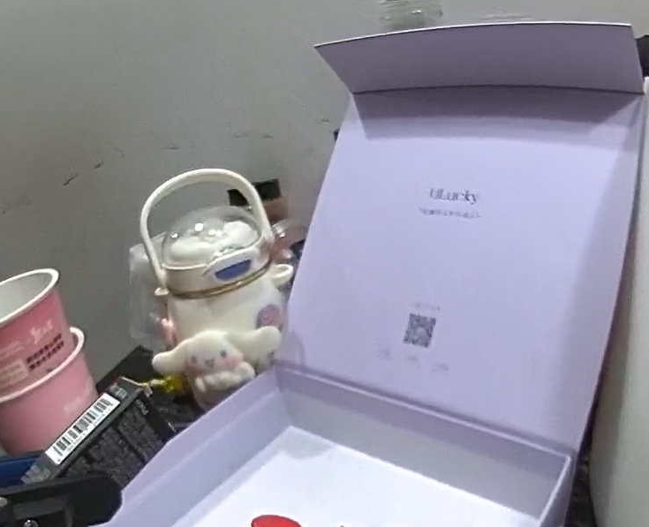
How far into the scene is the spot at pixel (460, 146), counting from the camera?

351 mm.

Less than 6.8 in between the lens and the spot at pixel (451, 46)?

No.

